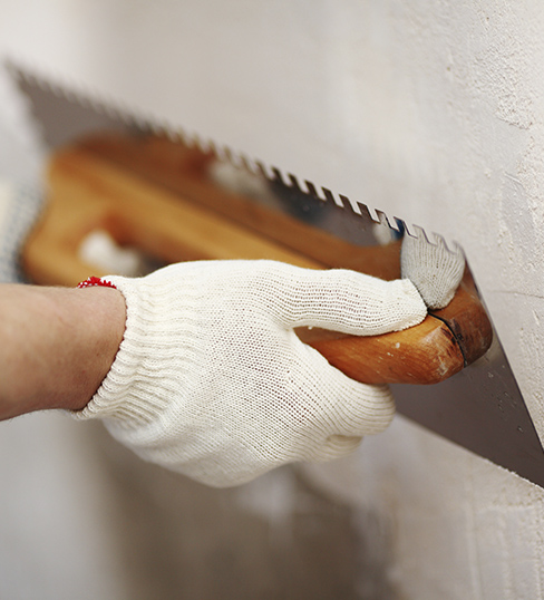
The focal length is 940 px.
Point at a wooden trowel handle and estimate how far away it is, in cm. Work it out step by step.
Position in the image: (226, 238)
Edge pixels: (49, 187), (484, 351)
Apparent size = sqrt((484 - 49)^2 + (351 - 187)^2) = 465 px
Actual size ≈ 28.6 cm
Depth = focal length * actual size / apparent size = 940 * 28.6 / 465 = 57.8 cm
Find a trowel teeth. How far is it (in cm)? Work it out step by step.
Position in the image: (206, 144)
Edge pixels: (6, 64), (460, 251)
Apparent size = sqrt((460 - 6)^2 + (251 - 64)^2) = 491 px
Actual size ≈ 31.6 cm
Depth = focal length * actual size / apparent size = 940 * 31.6 / 491 = 60.5 cm
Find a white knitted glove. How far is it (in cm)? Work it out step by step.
Position in the image: (243, 365)
Edge pixels: (76, 415), (424, 315)
Apparent size = sqrt((424 - 76)^2 + (415 - 315)^2) = 362 px
Actual size ≈ 16.3 cm
Depth = focal length * actual size / apparent size = 940 * 16.3 / 362 = 42.3 cm
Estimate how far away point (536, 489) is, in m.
0.461
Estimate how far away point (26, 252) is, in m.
0.598
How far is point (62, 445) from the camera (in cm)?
69.9
